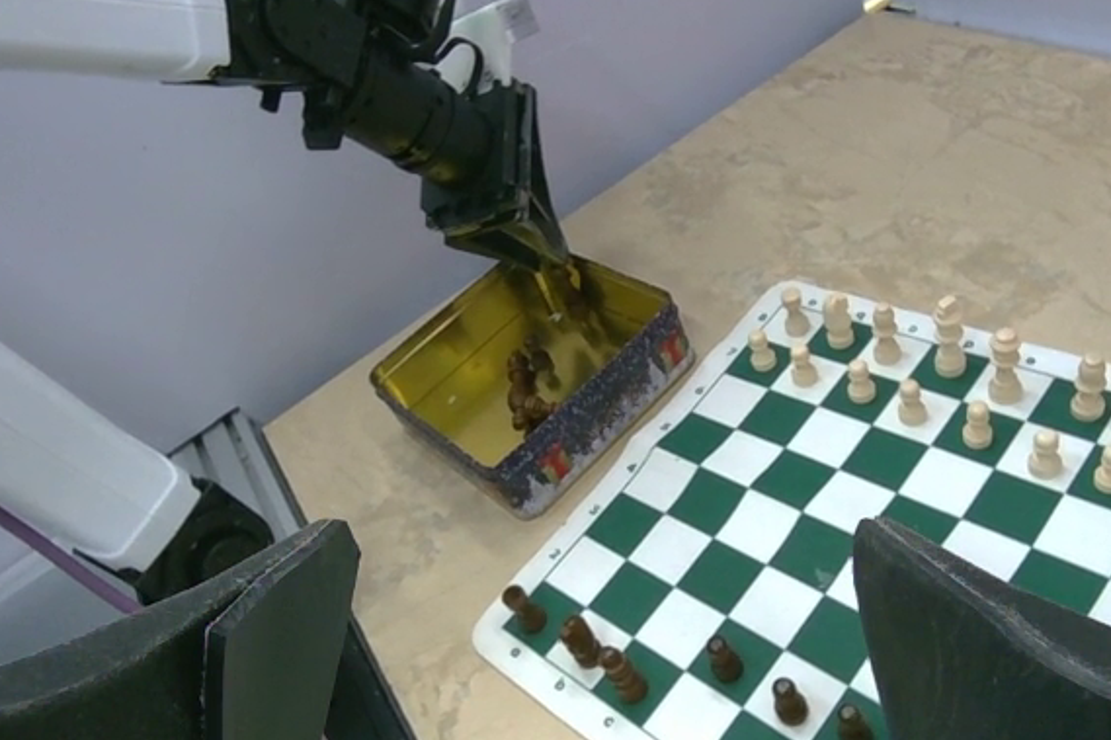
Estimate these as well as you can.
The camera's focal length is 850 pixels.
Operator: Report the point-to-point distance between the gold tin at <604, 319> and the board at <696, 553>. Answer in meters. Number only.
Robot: 0.227
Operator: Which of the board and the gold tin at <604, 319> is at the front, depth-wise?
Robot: board
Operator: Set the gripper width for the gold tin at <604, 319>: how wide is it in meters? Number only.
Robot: 0.179
